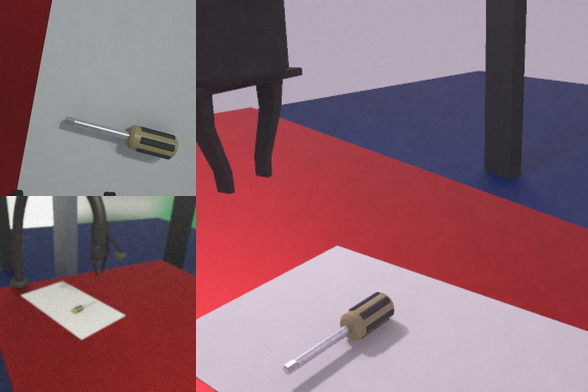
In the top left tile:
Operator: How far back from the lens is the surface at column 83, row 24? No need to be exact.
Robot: 10 in
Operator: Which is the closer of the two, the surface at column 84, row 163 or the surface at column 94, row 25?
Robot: the surface at column 94, row 25
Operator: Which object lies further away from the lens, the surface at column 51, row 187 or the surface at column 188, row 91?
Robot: the surface at column 51, row 187
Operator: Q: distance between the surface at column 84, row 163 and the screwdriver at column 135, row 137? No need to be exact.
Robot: 3 in
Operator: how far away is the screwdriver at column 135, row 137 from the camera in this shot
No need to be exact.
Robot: 10 in
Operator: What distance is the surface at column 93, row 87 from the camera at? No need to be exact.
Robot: 10 in
